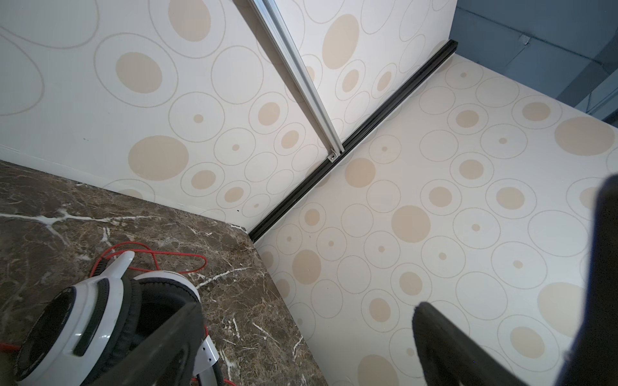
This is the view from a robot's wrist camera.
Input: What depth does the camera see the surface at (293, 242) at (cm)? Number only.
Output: 77.2
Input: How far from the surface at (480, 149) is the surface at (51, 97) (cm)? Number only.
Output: 92.9
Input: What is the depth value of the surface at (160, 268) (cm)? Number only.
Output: 38.5
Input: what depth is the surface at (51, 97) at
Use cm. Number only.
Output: 29.6
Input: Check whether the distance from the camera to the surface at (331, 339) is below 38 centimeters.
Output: no
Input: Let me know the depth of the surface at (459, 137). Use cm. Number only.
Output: 66.8
